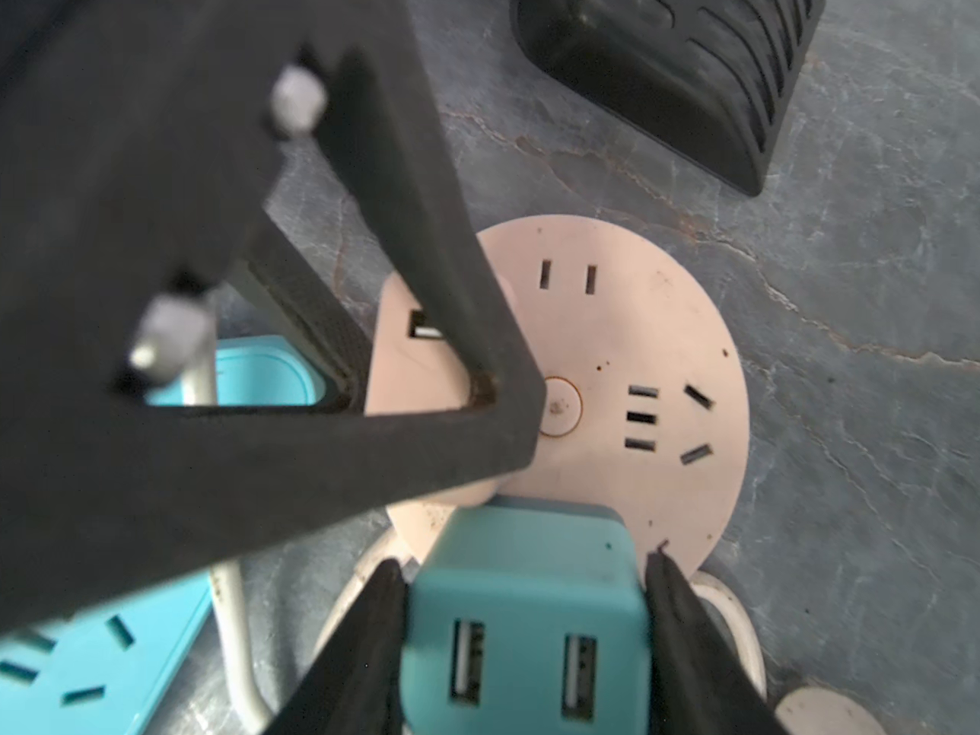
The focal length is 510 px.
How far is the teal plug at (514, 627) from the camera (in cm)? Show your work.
Physical span ≈ 3.8 cm
Edge pixels: (407, 617), (650, 640)
Span in the image = √((650 − 407)² + (640 − 617)²) = 244 px
Distance from the camera = focal length × physical span ÷ span in the image = 510 × 3.8 ÷ 244 = 7.9 cm
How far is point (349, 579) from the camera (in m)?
0.16
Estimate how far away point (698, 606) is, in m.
0.08
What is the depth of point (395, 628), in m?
0.08
